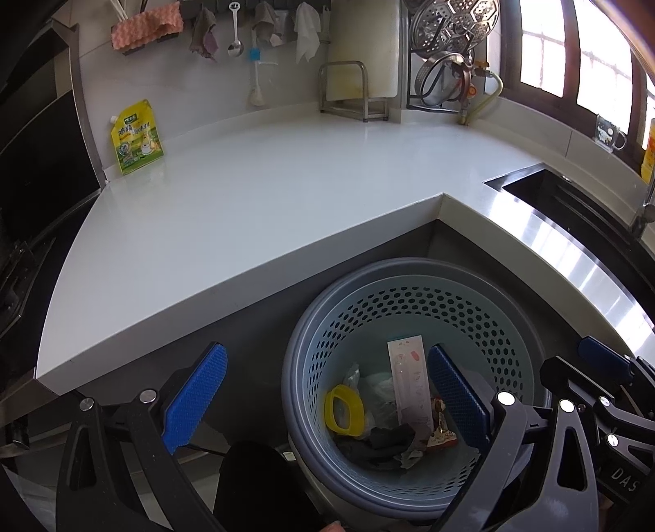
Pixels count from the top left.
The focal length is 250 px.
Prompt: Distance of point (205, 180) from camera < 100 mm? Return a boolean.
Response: false

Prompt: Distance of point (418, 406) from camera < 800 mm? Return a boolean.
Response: true

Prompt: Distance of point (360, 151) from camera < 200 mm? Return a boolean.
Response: false

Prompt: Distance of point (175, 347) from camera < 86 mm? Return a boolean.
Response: false

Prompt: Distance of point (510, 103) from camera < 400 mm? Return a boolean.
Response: false

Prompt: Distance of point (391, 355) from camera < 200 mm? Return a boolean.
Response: false

